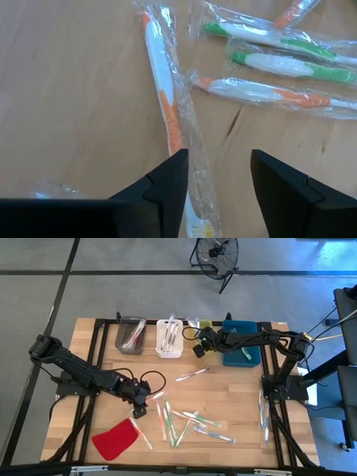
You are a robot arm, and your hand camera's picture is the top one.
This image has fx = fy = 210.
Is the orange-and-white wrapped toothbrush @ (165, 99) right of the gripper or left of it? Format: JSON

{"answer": "left"}

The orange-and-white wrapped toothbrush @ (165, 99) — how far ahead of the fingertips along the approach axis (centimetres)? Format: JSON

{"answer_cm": 5.2}

